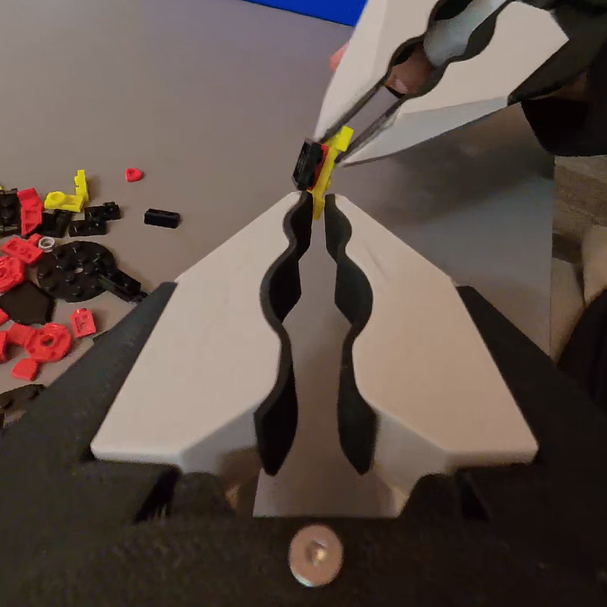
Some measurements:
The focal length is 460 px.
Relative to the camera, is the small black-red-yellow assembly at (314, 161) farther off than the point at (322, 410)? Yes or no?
No
